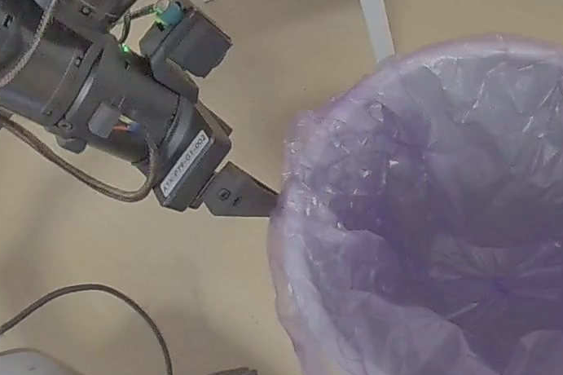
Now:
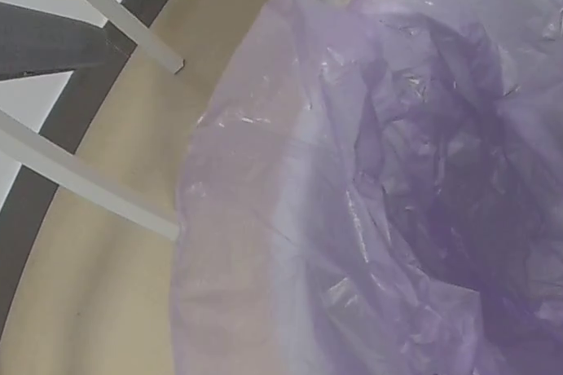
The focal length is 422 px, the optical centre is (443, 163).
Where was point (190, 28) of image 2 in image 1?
out of view
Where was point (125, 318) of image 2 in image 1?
[102, 198]
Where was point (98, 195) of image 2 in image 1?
hidden
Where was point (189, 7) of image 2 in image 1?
out of view
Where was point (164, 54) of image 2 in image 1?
out of view
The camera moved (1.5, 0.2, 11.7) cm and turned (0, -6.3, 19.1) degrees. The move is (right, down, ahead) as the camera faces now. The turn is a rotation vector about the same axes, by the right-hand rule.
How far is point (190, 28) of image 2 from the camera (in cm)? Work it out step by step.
In image 1: out of view, so can't triangulate
Depth ≈ 76.0 cm
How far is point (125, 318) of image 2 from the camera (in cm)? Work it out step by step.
In image 1: (102, 198)
Lens distortion: too large to triangulate
Depth ≈ 46.1 cm
